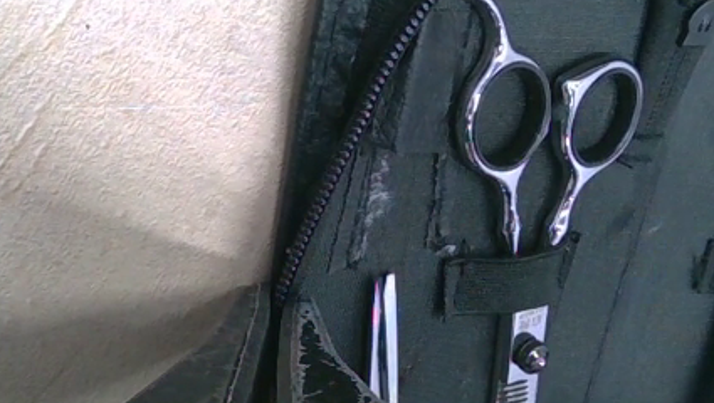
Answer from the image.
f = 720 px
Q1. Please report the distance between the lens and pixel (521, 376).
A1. 19.3 centimetres

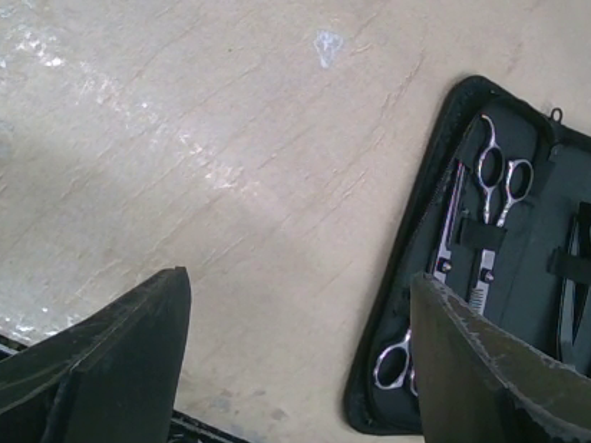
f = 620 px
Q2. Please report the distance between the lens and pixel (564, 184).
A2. 39.4 centimetres

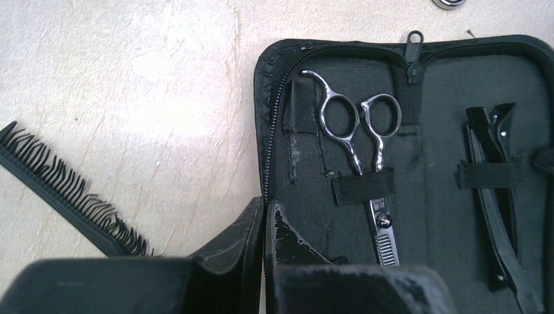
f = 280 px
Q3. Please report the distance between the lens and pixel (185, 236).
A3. 17.0 centimetres

